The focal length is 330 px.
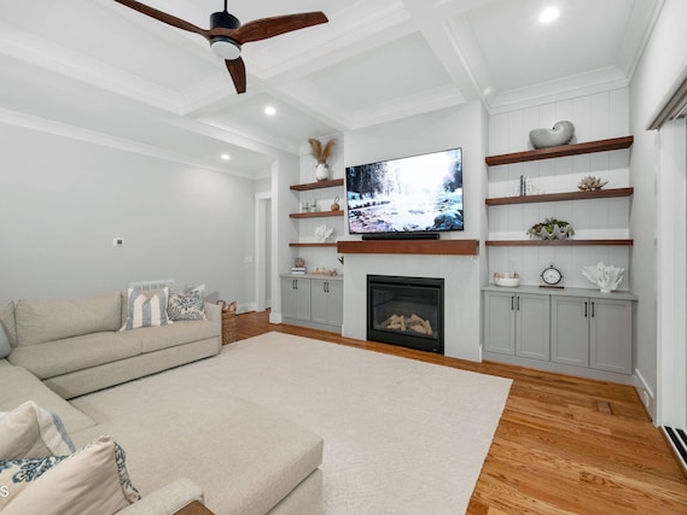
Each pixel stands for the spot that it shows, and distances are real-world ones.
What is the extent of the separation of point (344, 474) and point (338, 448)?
24 centimetres

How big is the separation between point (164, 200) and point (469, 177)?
14.5ft

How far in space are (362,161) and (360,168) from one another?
17 cm

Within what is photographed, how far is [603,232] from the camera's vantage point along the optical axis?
10.8 ft

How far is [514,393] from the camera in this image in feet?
9.03

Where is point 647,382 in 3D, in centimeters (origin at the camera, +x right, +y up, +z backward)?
(228, -94, -241)

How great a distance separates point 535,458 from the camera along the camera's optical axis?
1916 mm

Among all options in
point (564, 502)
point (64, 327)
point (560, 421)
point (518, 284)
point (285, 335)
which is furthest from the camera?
point (285, 335)

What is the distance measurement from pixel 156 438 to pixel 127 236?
4224 millimetres

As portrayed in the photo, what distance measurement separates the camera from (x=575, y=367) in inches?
121

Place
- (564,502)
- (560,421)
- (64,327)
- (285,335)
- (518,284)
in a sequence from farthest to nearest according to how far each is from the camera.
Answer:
(285,335) > (518,284) > (64,327) > (560,421) > (564,502)

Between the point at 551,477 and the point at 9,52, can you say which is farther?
the point at 9,52

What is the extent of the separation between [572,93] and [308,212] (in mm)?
3751

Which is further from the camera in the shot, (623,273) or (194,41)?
(623,273)

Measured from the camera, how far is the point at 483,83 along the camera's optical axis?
3.29 meters

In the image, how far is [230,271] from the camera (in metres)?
6.21

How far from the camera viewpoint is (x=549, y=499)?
1.61m

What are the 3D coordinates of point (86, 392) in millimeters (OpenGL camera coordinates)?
(-2098, -1106, -2801)

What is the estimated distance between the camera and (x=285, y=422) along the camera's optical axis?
5.16 feet

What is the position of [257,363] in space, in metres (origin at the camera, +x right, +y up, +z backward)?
(-0.90, -1.13, -3.56)

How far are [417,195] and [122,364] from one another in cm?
337

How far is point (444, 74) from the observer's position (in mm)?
3306
